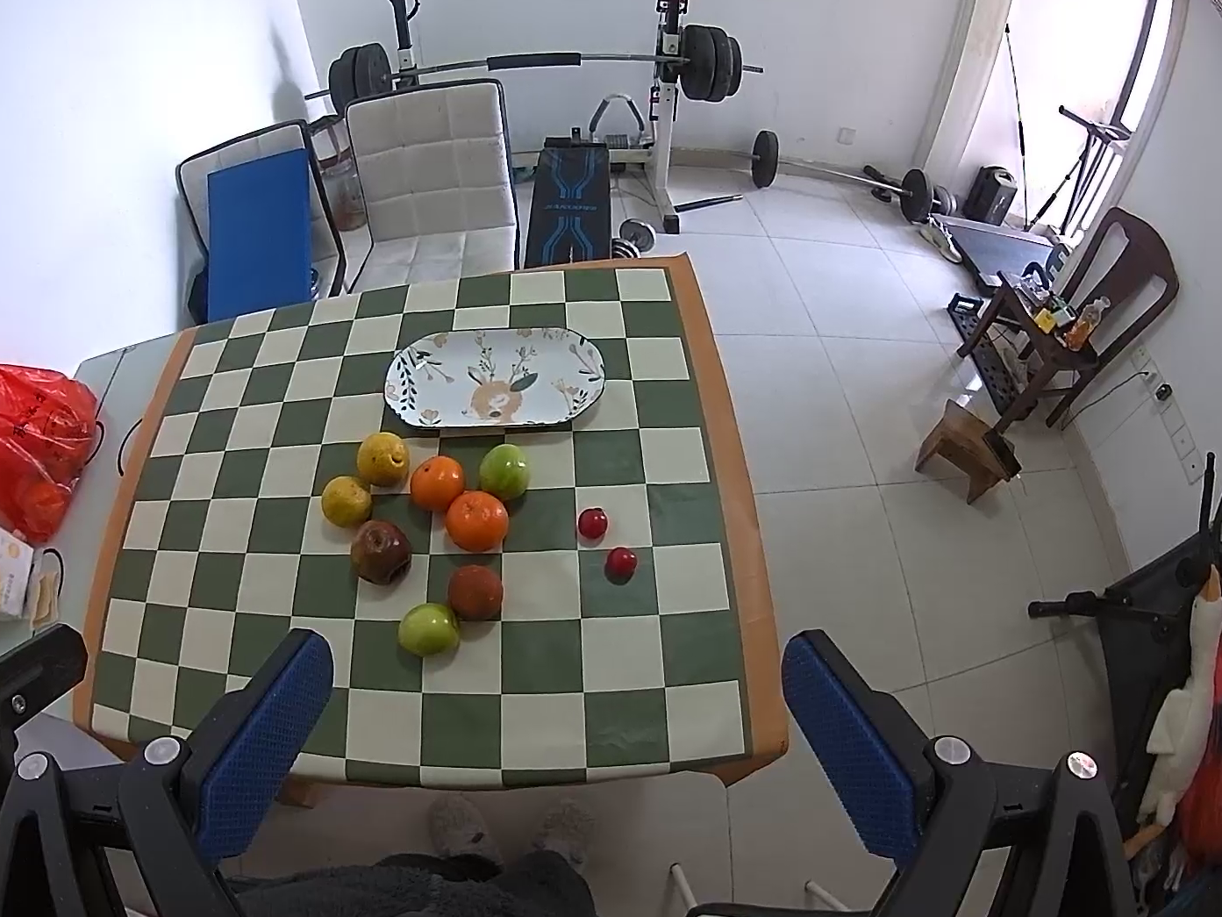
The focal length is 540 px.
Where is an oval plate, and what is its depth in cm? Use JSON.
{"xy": [524, 375], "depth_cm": 66.3}
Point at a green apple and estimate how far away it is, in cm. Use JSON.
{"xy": [504, 474], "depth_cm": 55.7}
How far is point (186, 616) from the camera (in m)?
0.521
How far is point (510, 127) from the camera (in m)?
2.021
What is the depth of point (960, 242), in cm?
188.0
